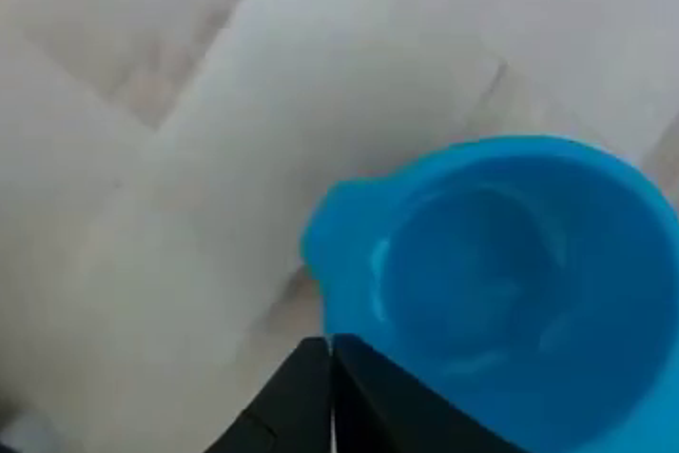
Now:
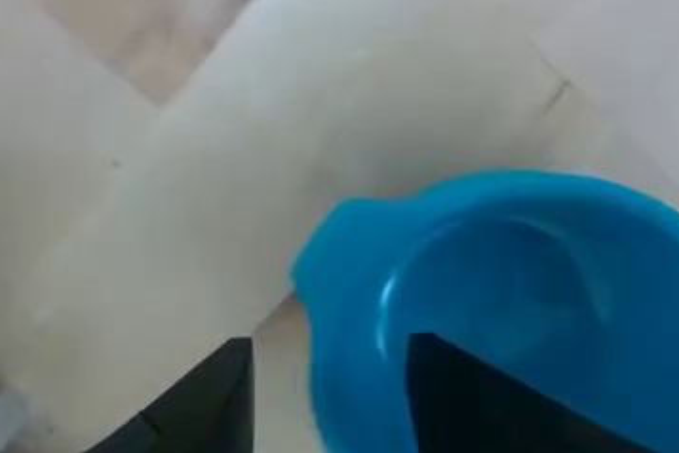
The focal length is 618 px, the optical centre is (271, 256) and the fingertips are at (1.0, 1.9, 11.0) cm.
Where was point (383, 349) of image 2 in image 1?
[382, 316]
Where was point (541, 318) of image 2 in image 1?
[508, 275]
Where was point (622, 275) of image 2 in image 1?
[576, 219]
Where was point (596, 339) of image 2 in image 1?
[556, 286]
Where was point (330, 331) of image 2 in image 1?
[338, 302]
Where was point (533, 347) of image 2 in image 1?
[503, 302]
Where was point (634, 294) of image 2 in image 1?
[588, 233]
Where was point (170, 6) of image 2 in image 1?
[154, 36]
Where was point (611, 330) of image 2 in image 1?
[568, 275]
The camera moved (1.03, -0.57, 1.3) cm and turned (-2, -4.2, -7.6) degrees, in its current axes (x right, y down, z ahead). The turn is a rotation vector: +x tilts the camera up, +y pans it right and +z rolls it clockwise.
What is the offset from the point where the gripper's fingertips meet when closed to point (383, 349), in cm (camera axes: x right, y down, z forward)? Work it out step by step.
Same point in image 1: (382, 316)
Lens distortion: small
Without the rotation = (382, 316) rotated by (2, 4.2, 7.6) degrees = (421, 312)
Parallax in x = 421 − 383 = 38 px
Pixels from centre = 421 − 271 = 150 px
Depth = (focal length × move right − pixels from centre × move ahead) / parallax = (618 × 1.03 − 150 × 1.3) / 38 = (636.54 − 195) / 38 = 441.54 / 38 = 11.6 cm
Right of the camera = (x − centre x) × depth / focal length = (383 − 271) × 11.6 / 618 = 2.1 cm
Down from the camera = (y − centre y) × depth / focal length = (349 − 256) × 11.6 / 618 = 1.7 cm
Offset = (right, down, depth) − fingertips = (2.1, 1.7, 11.6) − (1.0, 1.9, 11.0) = (1.1, -0.2, 0.6) cm
Is that point where the fingertips would close? maybe
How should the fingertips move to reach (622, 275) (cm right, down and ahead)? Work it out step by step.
Same point in image 1: (576, 219)
Lens distortion: small
Without the rotation = (576, 219) rotated by (2, 4.2, 7.6) degrees = (639, 241)
Parallax in y = 241 − 275 = -34 px
Pixels from centre = 241 − 256 = -15 px
Depth = (focal length × move down − pixels from centre × move ahead) / parallax = (618 × (-0.57) − (-15) × 1.3) / (-34) = (-352.26 − (-19.5)) / (-34) = -332.76 / (-34) = 9.8 cm
Right of the camera = (x − centre x) × depth / focal length = (622 − 271) × 9.8 / 618 = 5.6 cm
Down from the camera = (y − centre y) × depth / focal length = (275 − 256) × 9.8 / 618 = 0.3 cm
Offset = (right, down, depth) − fingertips = (5.6, 0.3, 9.8) − (1.0, 1.9, 11.0) = (4.6, -1.6, -1.2) cm
Is that point where the fingertips would close? no
